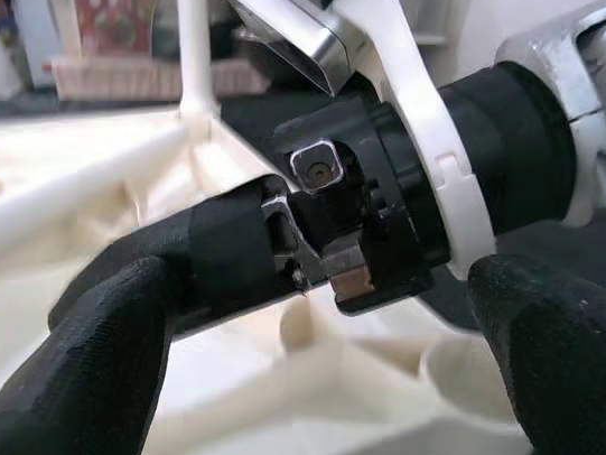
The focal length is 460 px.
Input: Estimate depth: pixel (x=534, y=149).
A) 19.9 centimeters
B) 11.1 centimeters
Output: B) 11.1 centimeters
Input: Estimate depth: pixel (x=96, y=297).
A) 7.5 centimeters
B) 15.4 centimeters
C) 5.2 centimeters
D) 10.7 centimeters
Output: A) 7.5 centimeters
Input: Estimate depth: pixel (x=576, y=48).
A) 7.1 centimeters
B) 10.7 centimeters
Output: B) 10.7 centimeters
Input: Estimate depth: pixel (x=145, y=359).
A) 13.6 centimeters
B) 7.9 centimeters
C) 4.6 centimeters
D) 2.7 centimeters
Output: B) 7.9 centimeters
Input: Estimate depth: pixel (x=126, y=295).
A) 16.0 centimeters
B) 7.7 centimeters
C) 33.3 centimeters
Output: B) 7.7 centimeters
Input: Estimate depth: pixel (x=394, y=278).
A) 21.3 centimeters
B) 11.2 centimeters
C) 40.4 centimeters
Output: B) 11.2 centimeters
